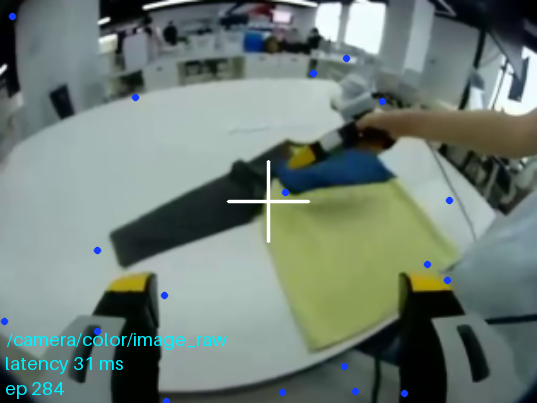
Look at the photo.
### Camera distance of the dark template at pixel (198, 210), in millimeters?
369 millimeters.

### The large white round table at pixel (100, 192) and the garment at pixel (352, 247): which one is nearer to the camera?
The garment is nearer.

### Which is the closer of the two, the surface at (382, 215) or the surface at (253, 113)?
That's the surface at (382, 215).

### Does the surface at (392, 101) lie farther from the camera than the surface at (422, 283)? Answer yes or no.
Yes.

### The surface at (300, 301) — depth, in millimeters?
The camera is 264 millimeters from the surface at (300, 301).

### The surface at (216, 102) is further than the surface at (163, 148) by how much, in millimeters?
My estimate is 239 millimeters.

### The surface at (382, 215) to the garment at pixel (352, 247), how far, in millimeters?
Estimated: 115 millimeters.

